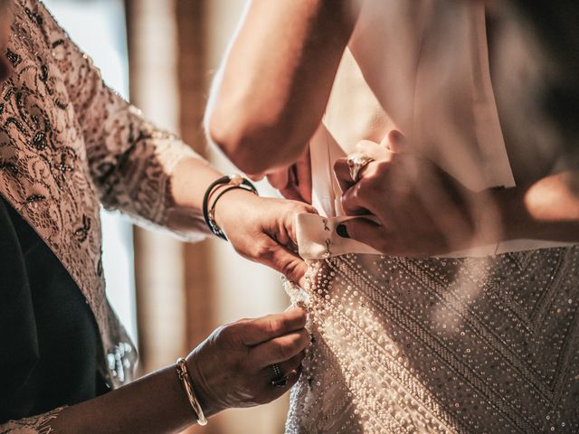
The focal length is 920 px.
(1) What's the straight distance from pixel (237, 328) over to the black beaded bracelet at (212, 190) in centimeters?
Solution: approximately 18.7 cm
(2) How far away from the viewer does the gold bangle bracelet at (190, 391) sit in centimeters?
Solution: approximately 80.2 cm
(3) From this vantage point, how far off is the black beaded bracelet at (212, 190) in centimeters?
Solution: approximately 92.3 cm
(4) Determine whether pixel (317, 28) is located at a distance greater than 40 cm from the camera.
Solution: yes
